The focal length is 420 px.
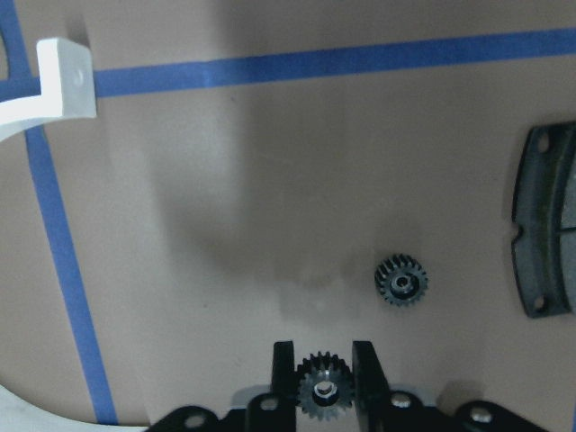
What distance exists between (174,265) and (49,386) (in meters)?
0.09

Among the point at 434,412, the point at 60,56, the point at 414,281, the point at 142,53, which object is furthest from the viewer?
the point at 414,281

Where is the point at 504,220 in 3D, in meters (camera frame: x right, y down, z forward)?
(0.095, 0.001, 0.186)

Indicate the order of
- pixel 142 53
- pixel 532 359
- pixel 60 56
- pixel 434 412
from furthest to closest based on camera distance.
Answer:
pixel 532 359
pixel 142 53
pixel 60 56
pixel 434 412

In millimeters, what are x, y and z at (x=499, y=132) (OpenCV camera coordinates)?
(88, -36, 175)

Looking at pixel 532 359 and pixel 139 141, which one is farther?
pixel 532 359

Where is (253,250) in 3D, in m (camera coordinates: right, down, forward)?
(-0.016, 0.015, 0.185)

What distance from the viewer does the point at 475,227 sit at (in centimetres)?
18.7

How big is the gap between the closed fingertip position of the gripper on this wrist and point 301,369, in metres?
0.03

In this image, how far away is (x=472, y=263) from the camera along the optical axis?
0.628ft

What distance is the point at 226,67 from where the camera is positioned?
163mm

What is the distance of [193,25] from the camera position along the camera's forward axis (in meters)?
0.16

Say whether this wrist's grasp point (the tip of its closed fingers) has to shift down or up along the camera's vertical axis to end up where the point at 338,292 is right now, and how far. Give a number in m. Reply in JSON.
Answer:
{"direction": "up", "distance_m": 0.023}

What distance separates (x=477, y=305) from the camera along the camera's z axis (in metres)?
0.20

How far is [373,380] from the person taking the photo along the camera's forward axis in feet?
0.41

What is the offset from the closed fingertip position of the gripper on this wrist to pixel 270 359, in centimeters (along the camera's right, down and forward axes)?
(-2.2, 1.1, 4.0)

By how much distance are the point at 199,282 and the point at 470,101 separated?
13.9 centimetres

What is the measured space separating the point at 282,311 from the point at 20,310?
118 mm

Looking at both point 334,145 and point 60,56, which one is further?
point 334,145

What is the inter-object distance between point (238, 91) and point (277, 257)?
7.3 cm

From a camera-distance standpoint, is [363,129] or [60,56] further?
[363,129]

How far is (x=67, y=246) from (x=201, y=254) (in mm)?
57

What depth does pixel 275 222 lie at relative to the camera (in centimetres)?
18.1

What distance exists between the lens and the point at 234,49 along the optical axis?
0.528 feet

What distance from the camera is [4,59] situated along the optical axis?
158 millimetres

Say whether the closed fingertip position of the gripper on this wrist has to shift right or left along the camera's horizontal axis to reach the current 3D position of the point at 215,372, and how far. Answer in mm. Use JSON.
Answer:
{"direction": "left", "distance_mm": 48}

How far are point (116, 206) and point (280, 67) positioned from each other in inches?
3.51
